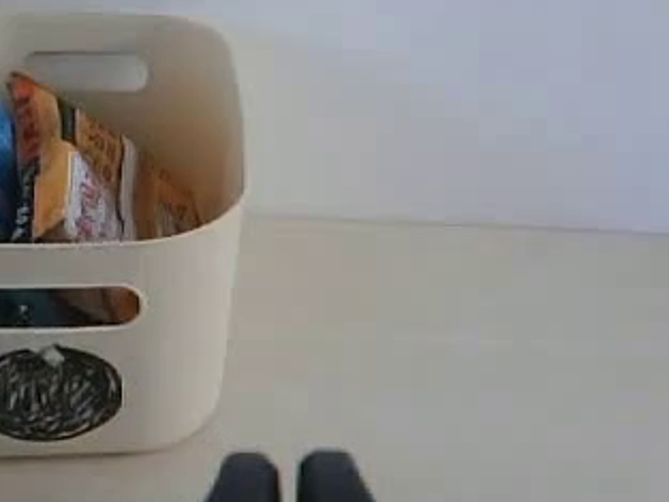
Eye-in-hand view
**Question:** Is the point at (28, 488) farther from the camera than the point at (154, 208)?
**Answer:** No.

**Question:** Camera-to-point at (157, 135) range? (in mm)
**Answer:** 663 mm.

**Question:** farther from camera: the point at (362, 462) or the point at (473, 199)?
**Answer:** The point at (473, 199).

**Question:** What's the depth of the point at (661, 362) in this frame? (in mm)
**Answer:** 634 mm.

**Question:** i need the depth for the point at (529, 41)
(in mm)
**Answer:** 649 mm.

